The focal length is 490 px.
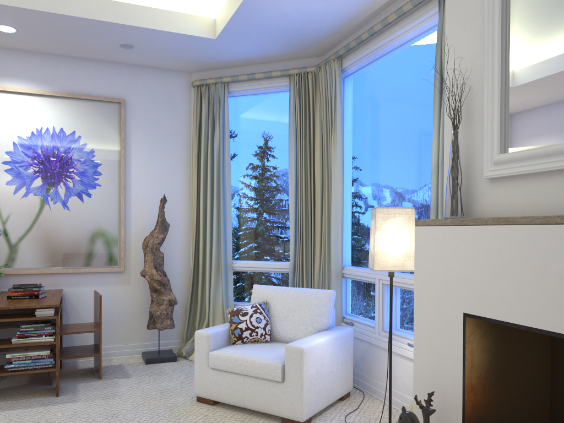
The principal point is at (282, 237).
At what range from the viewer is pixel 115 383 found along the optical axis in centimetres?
346

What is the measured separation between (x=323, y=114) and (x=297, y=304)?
1.55 metres

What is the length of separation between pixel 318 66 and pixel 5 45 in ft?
7.92

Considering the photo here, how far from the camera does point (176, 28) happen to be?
349 centimetres

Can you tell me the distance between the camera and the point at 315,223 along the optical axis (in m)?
3.93

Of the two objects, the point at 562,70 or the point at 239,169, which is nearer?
the point at 562,70

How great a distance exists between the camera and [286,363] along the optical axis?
107 inches

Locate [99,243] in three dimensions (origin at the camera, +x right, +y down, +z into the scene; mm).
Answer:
(-1530, 46, 4086)

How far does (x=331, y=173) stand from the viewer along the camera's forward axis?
12.0 feet

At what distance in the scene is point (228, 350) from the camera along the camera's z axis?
2972 mm

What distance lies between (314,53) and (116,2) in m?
1.50

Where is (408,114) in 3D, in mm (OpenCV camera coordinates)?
(787, -768, 3036)

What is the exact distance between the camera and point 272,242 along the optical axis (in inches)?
165

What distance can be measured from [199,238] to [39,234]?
4.17 ft

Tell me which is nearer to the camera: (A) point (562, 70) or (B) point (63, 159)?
(A) point (562, 70)

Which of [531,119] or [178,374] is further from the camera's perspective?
[178,374]

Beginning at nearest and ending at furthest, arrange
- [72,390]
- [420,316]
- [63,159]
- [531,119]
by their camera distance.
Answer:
[531,119] < [420,316] < [72,390] < [63,159]

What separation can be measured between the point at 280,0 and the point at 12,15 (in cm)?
179

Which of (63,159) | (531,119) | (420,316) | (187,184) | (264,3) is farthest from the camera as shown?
(187,184)

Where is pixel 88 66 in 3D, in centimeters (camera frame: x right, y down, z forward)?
(-160, -142, 404)

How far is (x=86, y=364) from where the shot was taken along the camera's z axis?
3934mm

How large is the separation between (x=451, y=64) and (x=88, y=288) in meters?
3.29

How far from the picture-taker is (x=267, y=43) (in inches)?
145
